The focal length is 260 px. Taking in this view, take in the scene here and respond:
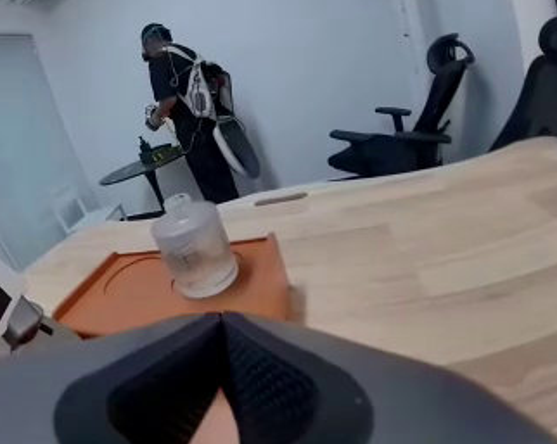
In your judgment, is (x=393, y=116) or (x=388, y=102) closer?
(x=393, y=116)

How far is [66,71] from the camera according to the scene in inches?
67.12

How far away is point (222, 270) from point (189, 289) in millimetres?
37

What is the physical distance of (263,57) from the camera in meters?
1.697

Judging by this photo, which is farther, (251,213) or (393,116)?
(393,116)

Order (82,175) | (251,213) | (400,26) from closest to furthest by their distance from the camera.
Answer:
1. (251,213)
2. (400,26)
3. (82,175)

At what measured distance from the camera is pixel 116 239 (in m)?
0.592

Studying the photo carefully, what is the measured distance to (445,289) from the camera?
274mm

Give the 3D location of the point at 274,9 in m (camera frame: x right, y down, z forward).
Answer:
(0.036, -1.507, 1.522)

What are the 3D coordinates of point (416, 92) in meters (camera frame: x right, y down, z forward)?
(0.867, -0.749, 1.436)

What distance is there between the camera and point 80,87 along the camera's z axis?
1.782 m

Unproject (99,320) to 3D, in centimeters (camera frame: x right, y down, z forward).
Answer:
(-18.2, 11.1, 23.0)

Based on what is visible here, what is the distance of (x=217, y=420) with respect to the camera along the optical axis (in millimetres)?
195

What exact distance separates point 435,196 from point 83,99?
107.54 inches

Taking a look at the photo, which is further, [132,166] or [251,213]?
[132,166]

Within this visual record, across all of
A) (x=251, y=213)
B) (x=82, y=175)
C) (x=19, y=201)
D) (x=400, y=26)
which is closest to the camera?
(x=251, y=213)

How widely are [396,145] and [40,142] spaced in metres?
2.760

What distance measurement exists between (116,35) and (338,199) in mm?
2365

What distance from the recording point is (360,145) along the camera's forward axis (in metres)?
1.383

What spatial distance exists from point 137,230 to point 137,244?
0.095 meters

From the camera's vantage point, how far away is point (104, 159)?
2.127m

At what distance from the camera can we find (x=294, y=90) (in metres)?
1.804

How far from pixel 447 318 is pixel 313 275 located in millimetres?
161
